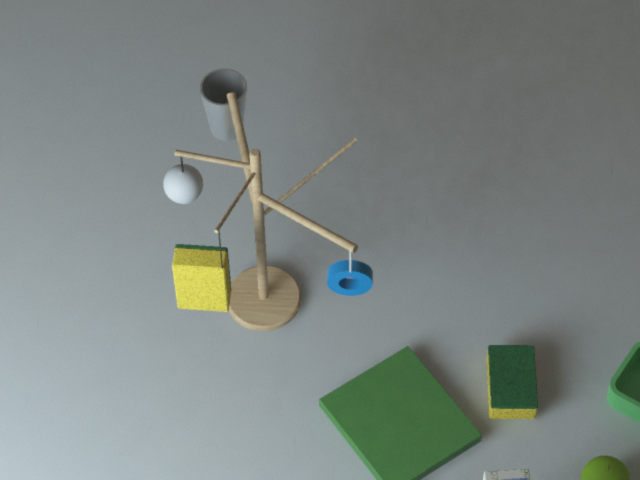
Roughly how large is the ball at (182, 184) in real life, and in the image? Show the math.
True size ~ 5.5 cm
Edges: (163, 184), (202, 184)
Size in pixels = 202 - 163 = 39 px
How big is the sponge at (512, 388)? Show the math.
True size ~ 11.2 cm
Edges: (512, 345), (512, 418)
Size in pixels = 418 - 345 = 73 px
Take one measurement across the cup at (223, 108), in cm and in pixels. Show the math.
True size ~ 11.1 cm
Edges: (223, 68), (223, 140)
Size in pixels = 140 - 68 = 72 px
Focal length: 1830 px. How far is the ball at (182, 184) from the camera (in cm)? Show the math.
Depth = focal length * true size / size in pixels = 1830 * 5.5 / 39 = 258.1 cm
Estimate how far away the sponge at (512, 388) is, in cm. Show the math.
Depth = focal length * true size / size in pixels = 1830 * 11.2 / 73 = 280.8 cm
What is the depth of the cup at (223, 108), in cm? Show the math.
Depth = focal length * true size / size in pixels = 1830 * 11.1 / 72 = 282.1 cm
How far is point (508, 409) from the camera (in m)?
2.704
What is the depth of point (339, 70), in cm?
310.8
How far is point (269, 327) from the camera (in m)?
2.808
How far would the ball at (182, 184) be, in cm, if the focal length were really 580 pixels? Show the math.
Depth = focal length * true size / size in pixels = 580 * 5.5 / 39 = 81.8 cm
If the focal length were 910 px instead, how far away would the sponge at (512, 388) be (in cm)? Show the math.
Depth = focal length * true size / size in pixels = 910 * 11.2 / 73 = 139.6 cm
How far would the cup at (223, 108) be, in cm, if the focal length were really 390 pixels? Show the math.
Depth = focal length * true size / size in pixels = 390 * 11.1 / 72 = 60.1 cm
